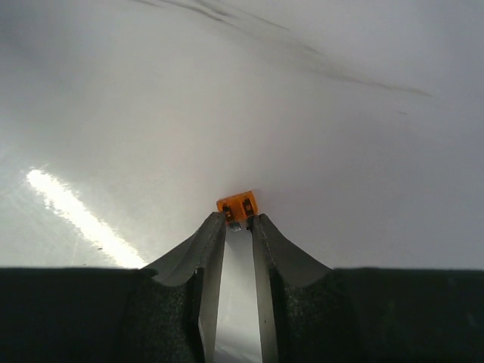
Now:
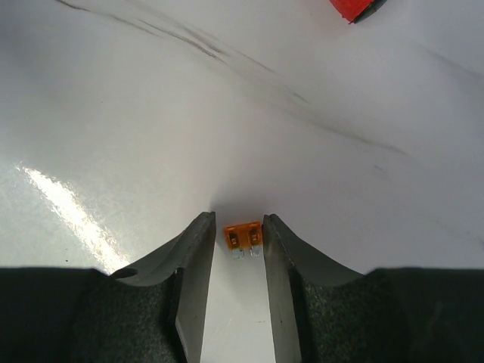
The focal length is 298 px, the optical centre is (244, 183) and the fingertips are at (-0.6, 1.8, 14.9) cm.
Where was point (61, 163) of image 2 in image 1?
[75, 158]
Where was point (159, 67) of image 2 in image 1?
[166, 40]
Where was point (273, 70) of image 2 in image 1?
[282, 26]
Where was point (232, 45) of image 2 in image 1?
[238, 6]
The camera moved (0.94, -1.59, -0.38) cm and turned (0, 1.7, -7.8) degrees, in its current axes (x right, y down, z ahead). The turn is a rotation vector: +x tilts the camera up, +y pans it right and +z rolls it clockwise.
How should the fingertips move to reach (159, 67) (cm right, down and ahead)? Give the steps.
Match in image 1: (166, 40)
Lens distortion: small
Without the rotation = (166, 40) rotated by (0, -1.7, 7.8) degrees = (177, 29)
Parallax in y = 29 − 67 = -38 px
Pixels from centre = 29 − 183 = -154 px
Depth = (focal length × move down − pixels from centre × move ahead) ÷ parallax = (298 × (-1.59) − (-154) × (-0.38)) ÷ (-38) = (-473.82 − 58.52) ÷ (-38) = -532.34 ÷ (-38) = 14.0 cm
Right of the camera = (x − centre x) × depth ÷ focal length = (159 − 244) × 14.0 ÷ 298 = -4.0 cm
Down from the camera = (y − centre y) × depth ÷ focal length = (67 − 183) × 14.0 ÷ 298 = -5.4 cm
From the fingertips = (right, down, depth) − fingertips = (-4.0, -5.4, 14.0) − (-0.6, 1.8, 14.9) = (-3.4, -7.2, -0.9) cm
Would the fingertips close on that exact spot? no
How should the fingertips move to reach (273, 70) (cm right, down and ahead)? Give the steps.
Match in image 1: (282, 26)
Lens distortion: small
Without the rotation = (282, 26) rotated by (0, -1.7, 7.8) degrees = (294, 33)
Parallax in y = 33 − 70 = -37 px
Pixels from centre = 33 − 183 = -150 px
Depth = (focal length × move down − pixels from centre × move ahead) ÷ parallax = (298 × (-1.59) − (-150) × (-0.38)) ÷ (-37) = (-473.82 − 57) ÷ (-37) = -530.82 ÷ (-37) = 14.3 cm
Right of the camera = (x − centre x) × depth ÷ focal length = (273 − 244) × 14.3 ÷ 298 = 1.4 cm
Down from the camera = (y − centre y) × depth ÷ focal length = (70 − 183) × 14.3 ÷ 298 = -5.4 cm
From the fingertips = (right, down, depth) − fingertips = (1.4, -5.4, 14.3) − (-0.6, 1.8, 14.9) = (2.0, -7.2, -0.6) cm
Would the fingertips close on that exact spot? no
